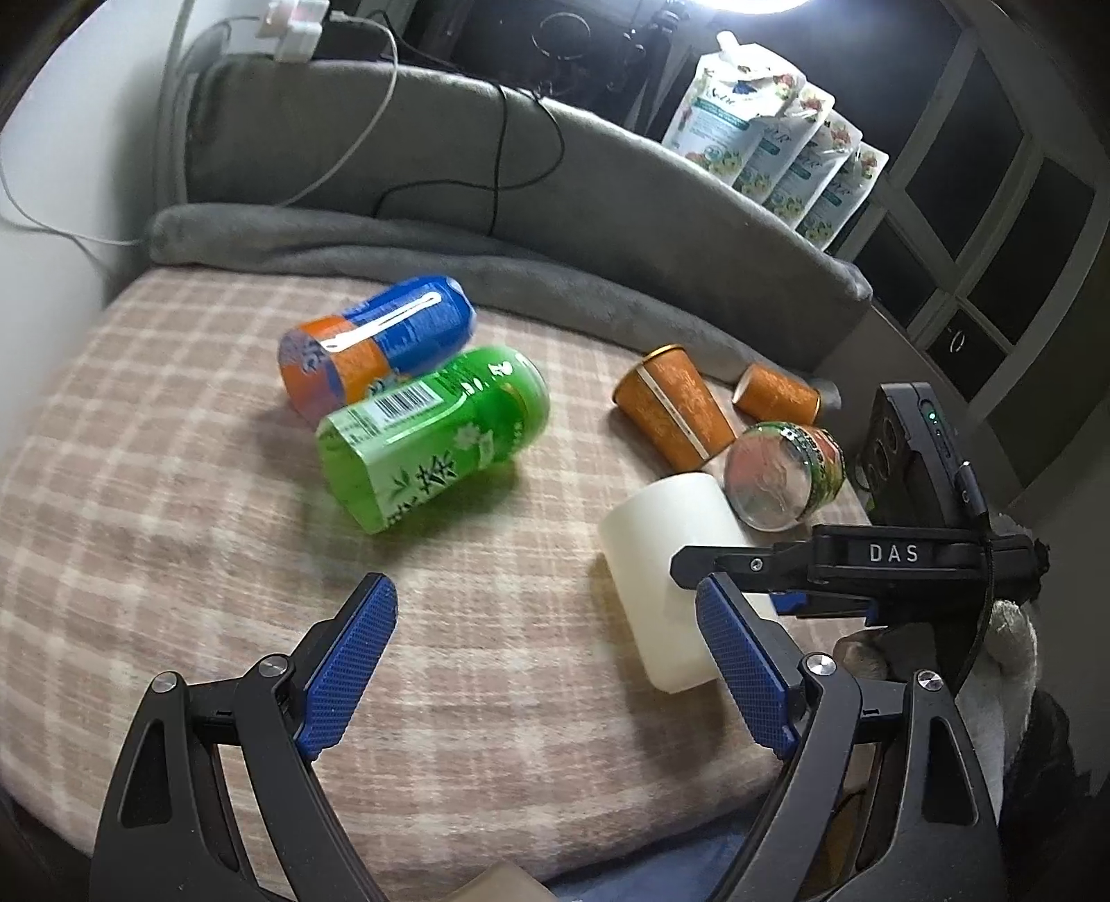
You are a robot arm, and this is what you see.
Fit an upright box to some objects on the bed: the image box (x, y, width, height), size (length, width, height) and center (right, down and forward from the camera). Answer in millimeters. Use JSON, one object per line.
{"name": "green plastic bottle", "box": [316, 346, 233, 188], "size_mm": [108, 52, 60], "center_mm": [-57, -4, 205]}

